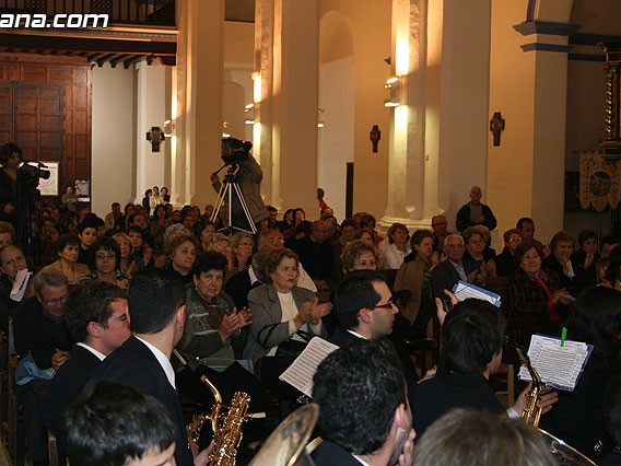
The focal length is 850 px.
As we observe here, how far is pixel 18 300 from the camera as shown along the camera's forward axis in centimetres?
676

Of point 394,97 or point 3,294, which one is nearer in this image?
point 3,294

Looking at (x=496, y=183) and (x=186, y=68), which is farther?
(x=186, y=68)

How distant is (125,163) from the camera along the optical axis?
2863 centimetres

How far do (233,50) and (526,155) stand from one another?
13197mm

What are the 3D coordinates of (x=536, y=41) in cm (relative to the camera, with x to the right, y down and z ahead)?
(391, -332, 1479)

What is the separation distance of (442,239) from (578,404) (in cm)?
660

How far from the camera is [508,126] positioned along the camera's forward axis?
51.4 feet

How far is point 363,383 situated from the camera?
2399 mm

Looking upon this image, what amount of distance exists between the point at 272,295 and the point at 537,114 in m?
10.2

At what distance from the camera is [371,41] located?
20.2 m

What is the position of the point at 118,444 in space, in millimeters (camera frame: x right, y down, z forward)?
(-454, 500, 2004)

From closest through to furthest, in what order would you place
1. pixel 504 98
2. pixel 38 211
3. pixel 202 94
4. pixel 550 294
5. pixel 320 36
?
pixel 550 294
pixel 38 211
pixel 504 98
pixel 202 94
pixel 320 36

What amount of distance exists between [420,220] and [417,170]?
0.67 metres

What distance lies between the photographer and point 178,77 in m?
21.8

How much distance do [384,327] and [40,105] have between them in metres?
24.1

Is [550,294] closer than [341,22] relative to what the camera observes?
Yes

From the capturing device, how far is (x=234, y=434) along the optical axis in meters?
3.64

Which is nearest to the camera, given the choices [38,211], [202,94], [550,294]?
[550,294]

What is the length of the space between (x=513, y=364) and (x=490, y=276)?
2520mm

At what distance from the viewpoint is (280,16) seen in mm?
14283

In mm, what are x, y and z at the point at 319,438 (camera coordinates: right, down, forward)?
(25, 559, 2319)

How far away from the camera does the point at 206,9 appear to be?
1963 cm
